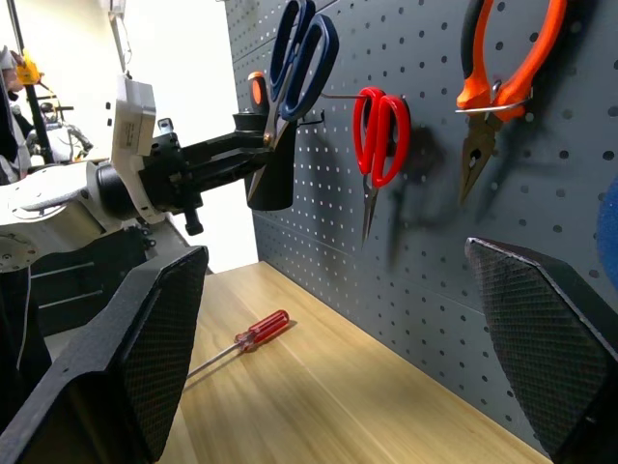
Input: Compared with the red screwdriver at [241, 339], is the spot at pixel [463, 387] closer to the camera?
Output: yes
Input: Find the real distance, not the image one, between the red screwdriver at [241, 339] and the spot at pixel [576, 43]. Reply in plain English.
Output: Straight line: 0.445 m.
Input: camera to the spot at pixel [576, 43] distance pls
Reply in plain English.
Output: It's roughly 0.218 m from the lens.
Input: Quick one: the spot at pixel [347, 385] or the spot at pixel [575, 213], which is farther out from the camera? Reply in plain English.
Output: The spot at pixel [347, 385], I'd say.
Input: What is the true 3D distance from the spot at pixel [347, 385] to the spot at pixel [118, 167]? Reply in plain English.
Output: 0.312 m or so.
